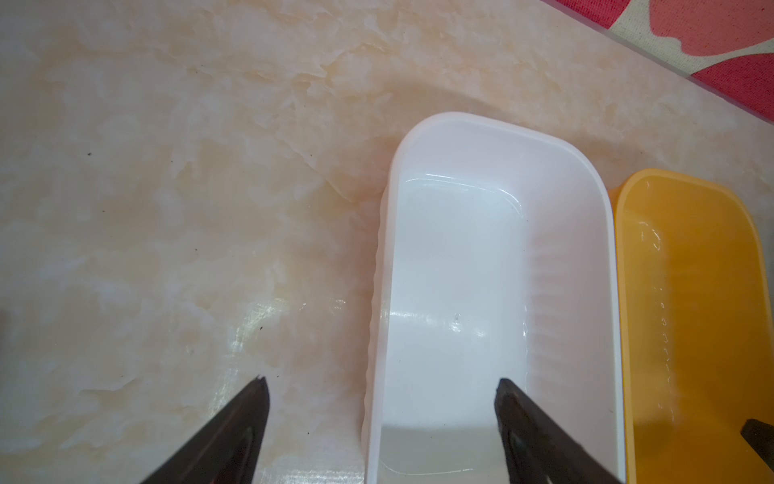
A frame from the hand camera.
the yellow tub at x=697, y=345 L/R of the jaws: right
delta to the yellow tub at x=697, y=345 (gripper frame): 29.7 cm to the right; 11.0 cm down; 11.8 cm forward
